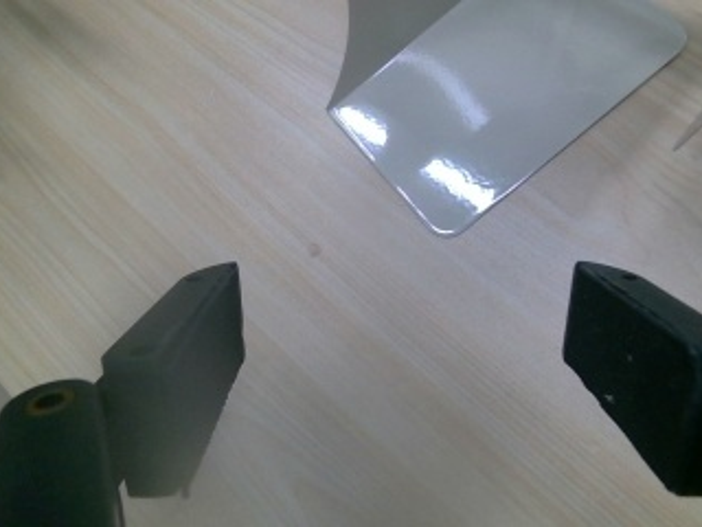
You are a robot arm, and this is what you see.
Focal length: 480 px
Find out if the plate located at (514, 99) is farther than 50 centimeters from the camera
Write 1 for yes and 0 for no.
0
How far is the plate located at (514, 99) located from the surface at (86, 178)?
About 21.3 centimeters.
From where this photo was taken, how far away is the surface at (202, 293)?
About 8.5 centimeters.
